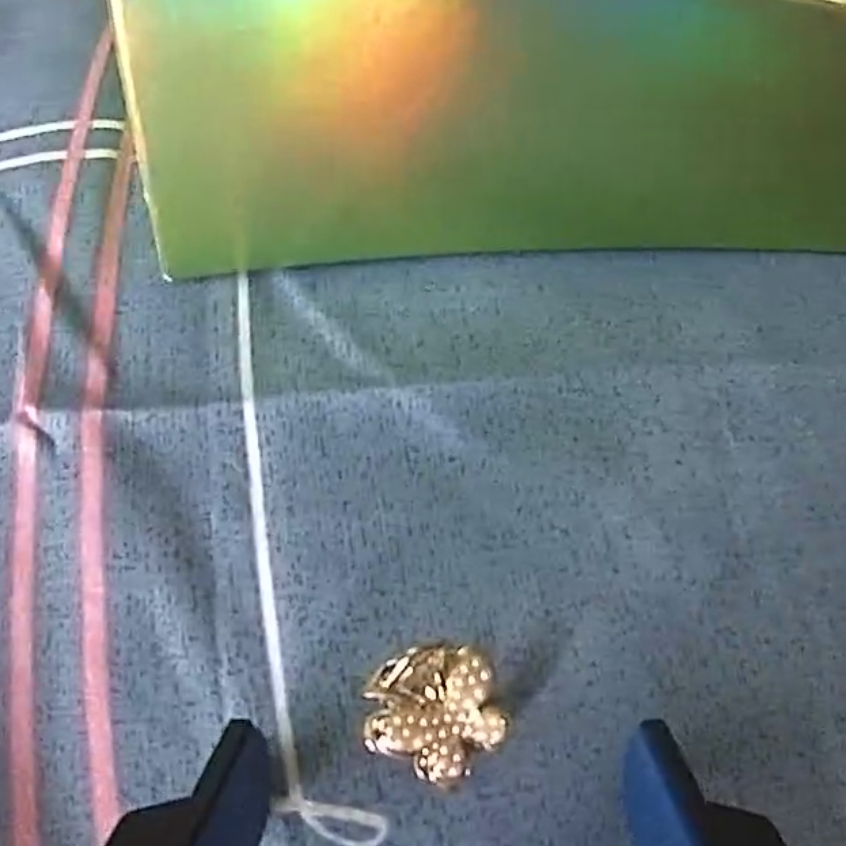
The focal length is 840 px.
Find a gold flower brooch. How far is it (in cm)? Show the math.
Position in the image: (436, 716)
Endpoints: (385, 755), (489, 660)
Apparent span = √((489 − 385)² + (755 − 660)²) = 141 px
Real span ≈ 2.3 cm
Distance from the camera = focal length × real span ÷ apparent span = 840 × 2.3 ÷ 141 = 13.7 cm
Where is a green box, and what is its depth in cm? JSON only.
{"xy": [619, 112], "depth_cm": 14.7}
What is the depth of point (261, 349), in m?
0.166
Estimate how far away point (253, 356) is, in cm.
16.4
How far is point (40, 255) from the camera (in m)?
0.173
